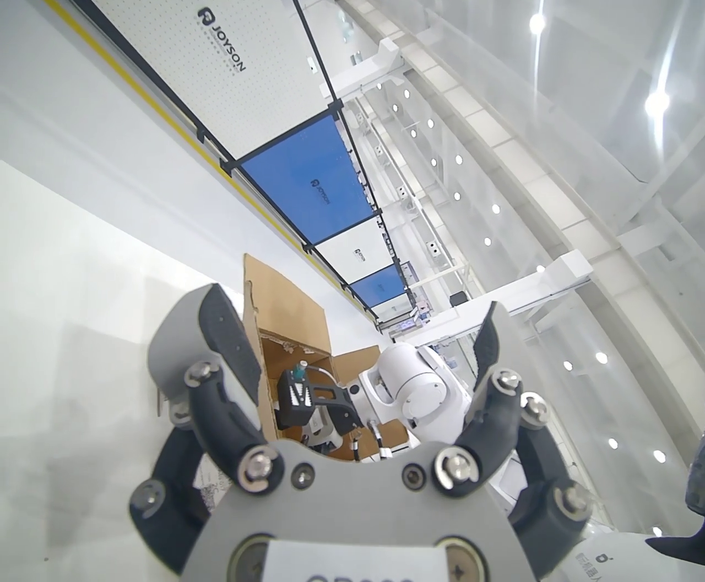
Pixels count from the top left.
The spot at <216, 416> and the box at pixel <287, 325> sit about 42 cm from each other.
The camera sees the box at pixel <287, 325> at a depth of 47 cm.
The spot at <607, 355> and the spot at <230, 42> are 676 cm apart.
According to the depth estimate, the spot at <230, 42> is 160 cm from the camera.
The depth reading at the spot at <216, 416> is 7 cm.
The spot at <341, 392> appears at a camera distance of 37 cm.
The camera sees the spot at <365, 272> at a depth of 446 cm.
